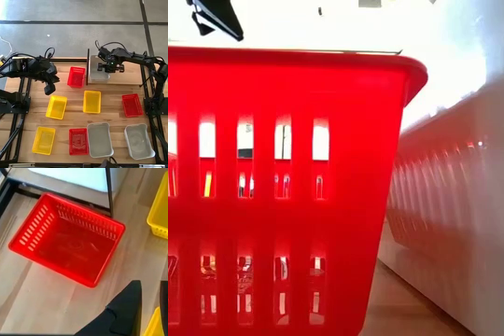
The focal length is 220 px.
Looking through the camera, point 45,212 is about 407 mm away.
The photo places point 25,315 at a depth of 390 mm.
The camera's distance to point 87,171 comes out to 325 mm.
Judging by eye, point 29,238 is 399 mm from the camera.
